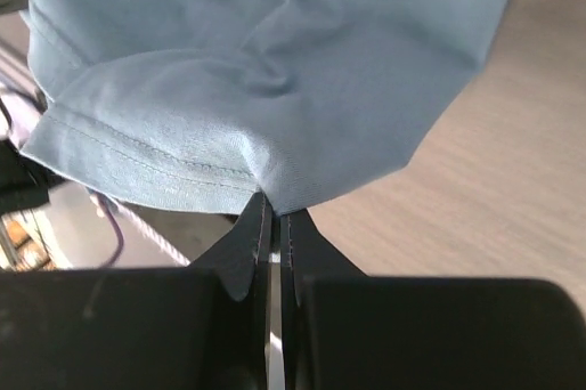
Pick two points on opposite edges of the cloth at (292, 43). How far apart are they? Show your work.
Real size: about 21.9 cm
Edges: (31, 43), (490, 43)
Apparent size = 490 - 31 = 459 px
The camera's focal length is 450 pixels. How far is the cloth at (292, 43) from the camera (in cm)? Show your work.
Depth = focal length * real size / apparent size = 450 * 21.9 / 459 = 21.5 cm
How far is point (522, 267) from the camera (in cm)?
22.2
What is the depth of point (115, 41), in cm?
22.3
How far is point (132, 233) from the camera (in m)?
0.56
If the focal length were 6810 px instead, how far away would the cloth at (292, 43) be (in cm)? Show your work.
Depth = focal length * real size / apparent size = 6810 * 21.9 / 459 = 324.9 cm
